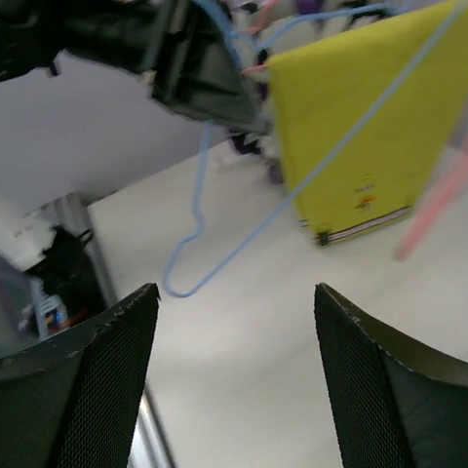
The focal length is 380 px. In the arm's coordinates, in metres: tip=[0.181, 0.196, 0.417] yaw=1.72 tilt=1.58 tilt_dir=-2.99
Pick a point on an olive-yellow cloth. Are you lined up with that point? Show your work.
Olive-yellow cloth: at (325, 82)
Where the gripper would land if lowered vertically: below the image
Gap right in the image ≈ 0.085 m
Gap up in the image ≈ 0.344 m
Image right, in the arm's axes = (cos(yaw), sin(yaw)) = (cos(1.72), sin(1.72)) = (-0.149, 0.989)
Image up, in the arm's axes = (-sin(yaw), cos(yaw)) = (-0.989, -0.149)
Move = gap right * image right + gap up * image up = 0.085 * (-0.149, 0.989) + 0.344 * (-0.989, -0.149) = (-0.353, 0.033) m
Target = tip + move = (0.181, 0.196) + (-0.353, 0.033) = (-0.172, 0.229) m
Distance to move = sqrt((-0.353)^2 + 0.033^2) = 0.355 m
Lined up (within 0.02 m)? 0.355 >= 0.02, so no
